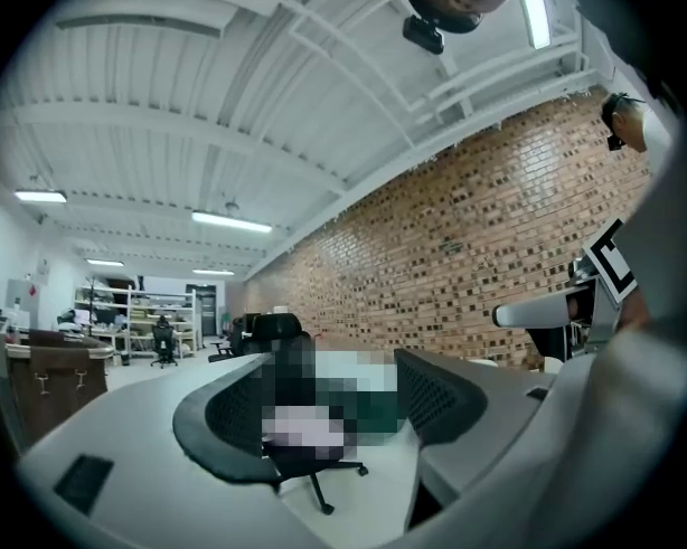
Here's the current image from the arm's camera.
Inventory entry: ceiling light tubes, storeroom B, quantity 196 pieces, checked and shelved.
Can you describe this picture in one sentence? It is a wide, curved view of a large indoor workspace with a brick wall, a white ceiling with strip lights, office chairs and shelves, with pale robot or gripper parts in the foreground.
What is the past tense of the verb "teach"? Taught
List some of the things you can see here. Brick wall, ceiling lights, office chairs, shelves, gripper parts
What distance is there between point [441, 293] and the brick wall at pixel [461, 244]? 45 centimetres
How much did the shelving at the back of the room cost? Can't tell from the photo.
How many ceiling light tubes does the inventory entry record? The entry records 196 pieces.
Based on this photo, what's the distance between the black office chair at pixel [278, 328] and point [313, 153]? 195 centimetres
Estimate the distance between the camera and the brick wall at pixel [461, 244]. 126 centimetres
